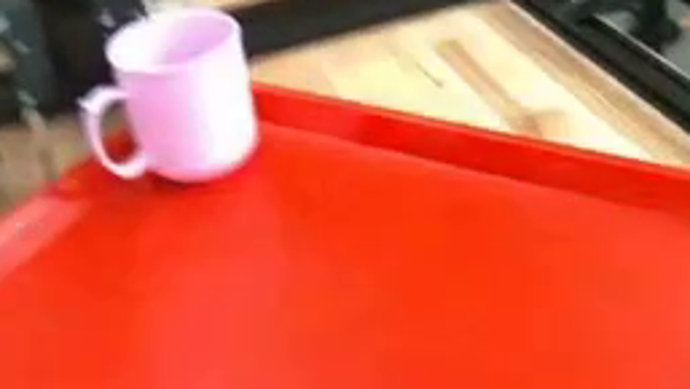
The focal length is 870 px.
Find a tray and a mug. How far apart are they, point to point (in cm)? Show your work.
Tray: pixel (438, 283), depth ≈ 48.8 cm
Mug: pixel (175, 52), depth ≈ 58.7 cm
Difference across the image ≈ 22.7 cm
Depth difference = 58.7 - 48.8 = 9.9 cm
Distance = √(difference across the image² + depth difference²) = √(22.7² + 9.9²) = 24.8 cm
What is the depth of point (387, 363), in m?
0.45
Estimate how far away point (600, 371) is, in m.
0.42
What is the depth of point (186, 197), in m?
0.58
